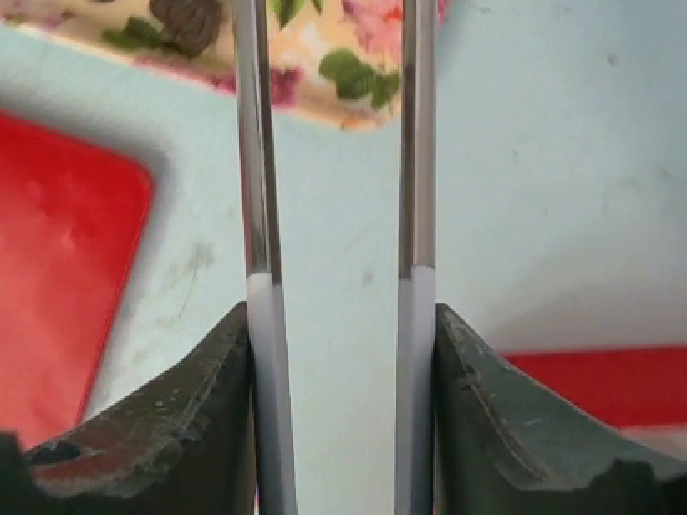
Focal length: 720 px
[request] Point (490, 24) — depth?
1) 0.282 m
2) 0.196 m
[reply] 1
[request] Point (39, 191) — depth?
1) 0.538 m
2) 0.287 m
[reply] 2
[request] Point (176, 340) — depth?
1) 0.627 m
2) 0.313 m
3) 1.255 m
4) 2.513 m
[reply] 2
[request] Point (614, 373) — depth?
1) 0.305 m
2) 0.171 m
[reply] 1
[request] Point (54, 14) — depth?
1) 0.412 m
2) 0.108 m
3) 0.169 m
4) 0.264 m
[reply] 4
